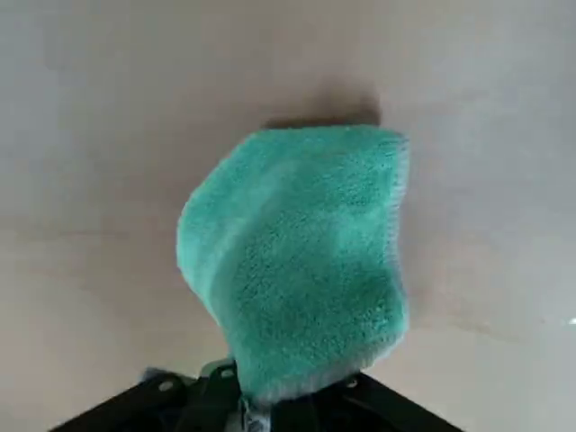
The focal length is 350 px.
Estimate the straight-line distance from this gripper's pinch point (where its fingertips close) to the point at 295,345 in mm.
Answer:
59

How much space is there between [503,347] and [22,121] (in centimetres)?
31.5

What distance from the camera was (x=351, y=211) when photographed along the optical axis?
115 millimetres

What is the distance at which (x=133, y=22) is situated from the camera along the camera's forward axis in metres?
0.12

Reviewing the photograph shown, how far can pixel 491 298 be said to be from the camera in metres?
0.21

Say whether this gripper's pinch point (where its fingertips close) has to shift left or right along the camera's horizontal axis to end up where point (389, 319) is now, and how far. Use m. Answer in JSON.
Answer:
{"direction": "right", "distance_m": 0.038}

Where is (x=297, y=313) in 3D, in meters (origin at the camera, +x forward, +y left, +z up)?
(0.104, -0.002, -0.029)

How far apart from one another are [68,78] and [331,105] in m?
0.10

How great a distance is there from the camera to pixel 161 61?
12.8 centimetres

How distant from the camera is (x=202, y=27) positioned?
0.12m

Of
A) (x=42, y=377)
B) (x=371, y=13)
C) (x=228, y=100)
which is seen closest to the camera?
(x=371, y=13)

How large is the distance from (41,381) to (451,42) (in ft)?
1.35

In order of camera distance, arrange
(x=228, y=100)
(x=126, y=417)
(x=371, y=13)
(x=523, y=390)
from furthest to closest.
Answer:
(x=523, y=390) → (x=228, y=100) → (x=371, y=13) → (x=126, y=417)

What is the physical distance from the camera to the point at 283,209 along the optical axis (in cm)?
11.7

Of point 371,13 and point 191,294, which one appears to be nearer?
point 371,13

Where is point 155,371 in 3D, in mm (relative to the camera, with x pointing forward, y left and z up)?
(299, 116, -133)

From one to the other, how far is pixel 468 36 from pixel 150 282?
205 millimetres

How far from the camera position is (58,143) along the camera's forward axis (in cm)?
15.4

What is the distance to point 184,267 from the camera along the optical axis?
142mm

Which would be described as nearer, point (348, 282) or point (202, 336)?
point (348, 282)

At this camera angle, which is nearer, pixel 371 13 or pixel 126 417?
pixel 126 417

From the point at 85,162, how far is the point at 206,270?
0.09m

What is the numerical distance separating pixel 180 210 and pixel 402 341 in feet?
0.59

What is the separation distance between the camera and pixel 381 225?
0.374ft

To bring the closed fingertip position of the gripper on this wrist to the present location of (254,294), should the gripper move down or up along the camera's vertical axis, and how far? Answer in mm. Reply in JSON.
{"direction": "up", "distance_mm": 31}

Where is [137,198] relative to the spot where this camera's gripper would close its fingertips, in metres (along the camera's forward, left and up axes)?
(0.017, 0.067, 0.064)

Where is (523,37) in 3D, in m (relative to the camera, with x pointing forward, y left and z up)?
(0.117, -0.079, 0.061)
